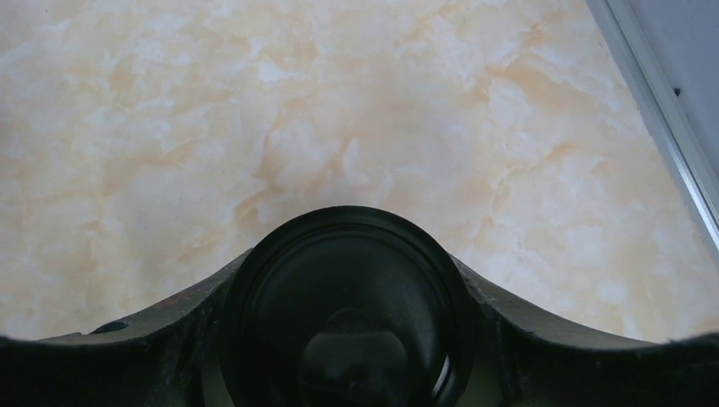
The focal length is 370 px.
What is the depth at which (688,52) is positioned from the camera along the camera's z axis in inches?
10.05

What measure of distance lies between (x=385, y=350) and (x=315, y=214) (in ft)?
0.140

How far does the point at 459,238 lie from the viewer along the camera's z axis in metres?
0.204

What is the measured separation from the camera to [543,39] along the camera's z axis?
0.225 m

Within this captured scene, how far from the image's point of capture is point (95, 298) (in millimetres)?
187

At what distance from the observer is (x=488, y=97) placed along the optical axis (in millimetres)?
217

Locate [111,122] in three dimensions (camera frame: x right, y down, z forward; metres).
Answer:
(-0.136, -0.046, 0.199)

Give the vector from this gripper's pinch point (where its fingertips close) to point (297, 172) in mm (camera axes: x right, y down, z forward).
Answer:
(-31, -39, 54)

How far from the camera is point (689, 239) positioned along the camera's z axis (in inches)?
8.41

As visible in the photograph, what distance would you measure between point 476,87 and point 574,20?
0.081m

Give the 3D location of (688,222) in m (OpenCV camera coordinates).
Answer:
(0.195, 0.010, 0.215)

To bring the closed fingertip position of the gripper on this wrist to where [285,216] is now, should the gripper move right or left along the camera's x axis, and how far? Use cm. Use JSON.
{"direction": "left", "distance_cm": 3.6}

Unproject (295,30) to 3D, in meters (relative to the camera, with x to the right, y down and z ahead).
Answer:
(-0.038, -0.103, 0.214)

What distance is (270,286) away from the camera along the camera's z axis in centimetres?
9.4

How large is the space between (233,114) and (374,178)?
0.087 metres

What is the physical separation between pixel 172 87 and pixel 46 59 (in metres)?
0.071

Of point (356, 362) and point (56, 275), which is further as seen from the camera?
point (56, 275)

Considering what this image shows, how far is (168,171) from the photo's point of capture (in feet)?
0.650

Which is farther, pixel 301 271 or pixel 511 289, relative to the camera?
pixel 511 289

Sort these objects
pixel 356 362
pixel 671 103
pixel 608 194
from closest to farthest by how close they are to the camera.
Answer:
pixel 356 362
pixel 608 194
pixel 671 103

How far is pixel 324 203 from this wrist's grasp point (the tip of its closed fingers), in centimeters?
5.9

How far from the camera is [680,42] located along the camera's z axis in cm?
25.7

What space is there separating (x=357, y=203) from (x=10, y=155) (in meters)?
0.187

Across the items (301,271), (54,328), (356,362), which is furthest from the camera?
(54,328)

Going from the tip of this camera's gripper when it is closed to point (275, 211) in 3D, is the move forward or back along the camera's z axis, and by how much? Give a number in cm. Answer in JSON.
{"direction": "forward", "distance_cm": 5.0}

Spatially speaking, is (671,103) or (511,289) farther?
(671,103)

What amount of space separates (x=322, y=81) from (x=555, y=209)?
153 millimetres
